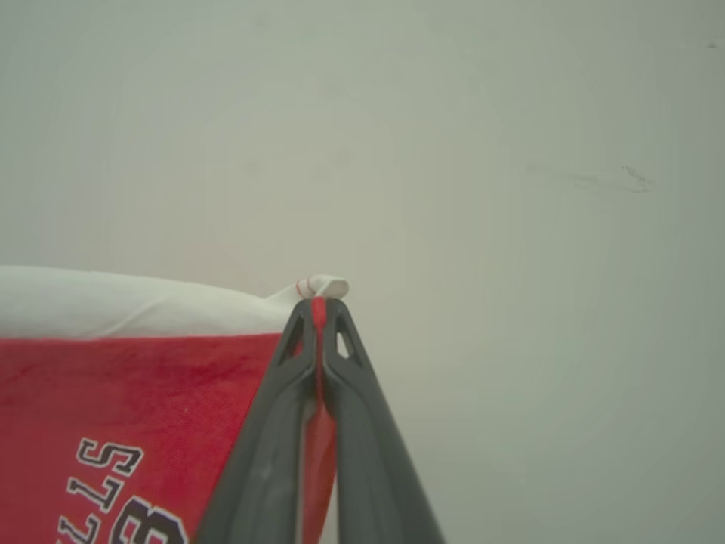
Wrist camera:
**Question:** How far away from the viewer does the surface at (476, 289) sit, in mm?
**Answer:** The depth of the surface at (476, 289) is 319 mm.

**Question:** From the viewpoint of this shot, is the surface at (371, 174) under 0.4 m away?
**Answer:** yes

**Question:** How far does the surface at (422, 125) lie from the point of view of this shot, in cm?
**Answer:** From the viewpoint of this photo, the surface at (422, 125) is 31.3 cm away.

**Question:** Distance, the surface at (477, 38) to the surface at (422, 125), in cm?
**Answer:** The segment joining the surface at (477, 38) and the surface at (422, 125) has a length of 8.3 cm.

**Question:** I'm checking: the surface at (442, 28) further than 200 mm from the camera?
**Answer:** yes

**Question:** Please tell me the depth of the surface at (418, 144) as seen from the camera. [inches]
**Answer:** The estimated depth of the surface at (418, 144) from the camera is 12.3 in.

